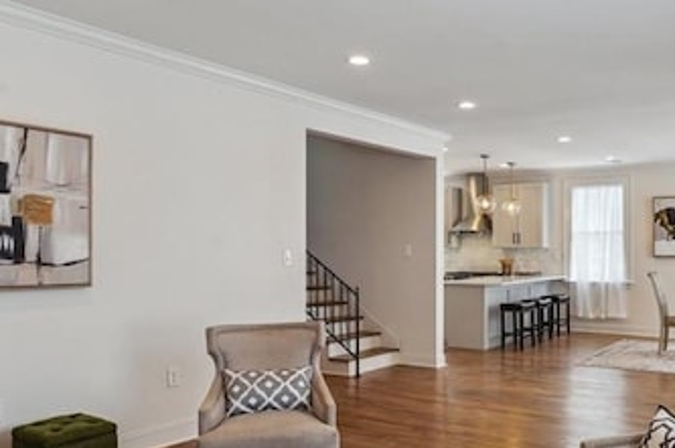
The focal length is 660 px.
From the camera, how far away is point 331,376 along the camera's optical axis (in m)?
6.79

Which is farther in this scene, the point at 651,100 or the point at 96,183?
the point at 651,100

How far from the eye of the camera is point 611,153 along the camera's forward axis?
324 inches

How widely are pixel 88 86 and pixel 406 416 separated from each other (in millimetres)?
3121

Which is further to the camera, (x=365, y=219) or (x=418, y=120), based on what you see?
(x=365, y=219)

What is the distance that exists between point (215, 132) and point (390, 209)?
3.12 m

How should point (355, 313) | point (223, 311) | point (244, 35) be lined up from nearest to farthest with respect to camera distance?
1. point (244, 35)
2. point (223, 311)
3. point (355, 313)

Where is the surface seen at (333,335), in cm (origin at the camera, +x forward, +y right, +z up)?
(720, -2, -122)

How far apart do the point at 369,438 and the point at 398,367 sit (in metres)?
2.68

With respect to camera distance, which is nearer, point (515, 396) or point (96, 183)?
point (96, 183)

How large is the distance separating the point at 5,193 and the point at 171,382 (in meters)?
1.52

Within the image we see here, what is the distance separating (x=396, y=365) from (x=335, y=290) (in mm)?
1270

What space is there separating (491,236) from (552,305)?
1841 millimetres

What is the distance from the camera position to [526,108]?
226 inches

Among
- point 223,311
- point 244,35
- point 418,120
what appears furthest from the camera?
point 418,120

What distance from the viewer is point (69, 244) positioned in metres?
3.99

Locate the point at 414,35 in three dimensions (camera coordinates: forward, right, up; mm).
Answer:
(3901, 464, 1091)

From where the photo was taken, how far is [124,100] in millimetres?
4323

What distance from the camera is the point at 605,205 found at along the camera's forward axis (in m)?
9.55

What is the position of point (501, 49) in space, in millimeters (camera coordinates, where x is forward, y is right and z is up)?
(4079, 1031, 1083)

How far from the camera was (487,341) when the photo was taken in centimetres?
832

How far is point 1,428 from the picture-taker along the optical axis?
3728 mm

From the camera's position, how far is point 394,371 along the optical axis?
22.6 feet
